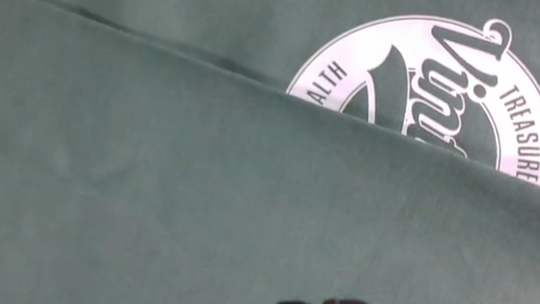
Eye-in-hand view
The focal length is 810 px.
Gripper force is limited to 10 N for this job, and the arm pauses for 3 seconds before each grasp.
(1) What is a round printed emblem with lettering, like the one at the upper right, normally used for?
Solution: Identifying a brand
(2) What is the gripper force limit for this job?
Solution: 10 N
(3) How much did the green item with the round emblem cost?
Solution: Can't tell from the photo
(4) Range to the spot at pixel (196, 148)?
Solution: around 24.3 cm
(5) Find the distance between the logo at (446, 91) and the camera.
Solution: around 24.0 cm
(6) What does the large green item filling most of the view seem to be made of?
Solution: Fabric
